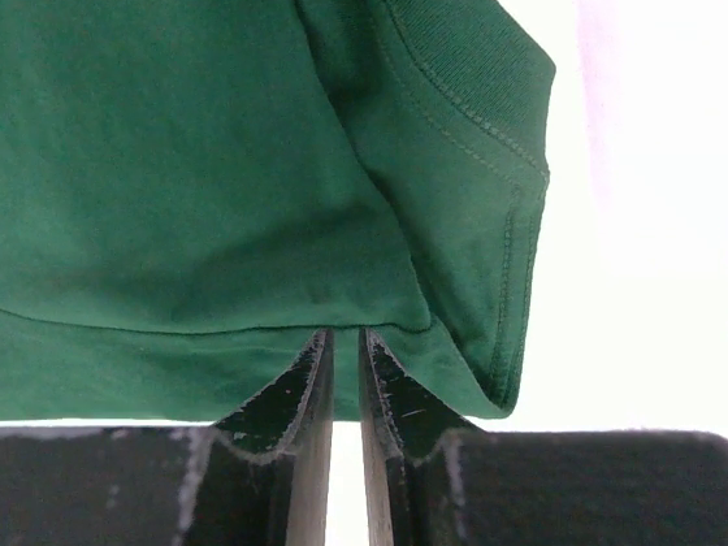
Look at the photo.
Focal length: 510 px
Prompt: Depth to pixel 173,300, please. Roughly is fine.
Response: Approximately 7 inches

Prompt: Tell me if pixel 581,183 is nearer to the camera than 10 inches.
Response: Yep

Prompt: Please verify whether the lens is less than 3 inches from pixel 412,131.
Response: Nope

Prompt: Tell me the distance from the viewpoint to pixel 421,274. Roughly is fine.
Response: Approximately 7 inches

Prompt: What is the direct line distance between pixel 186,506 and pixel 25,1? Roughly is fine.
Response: Approximately 7 inches

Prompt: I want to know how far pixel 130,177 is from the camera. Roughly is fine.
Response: Approximately 7 inches

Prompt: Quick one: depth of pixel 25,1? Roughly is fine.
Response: Approximately 6 inches

